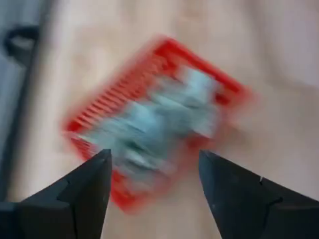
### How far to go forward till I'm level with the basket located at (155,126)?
80 mm

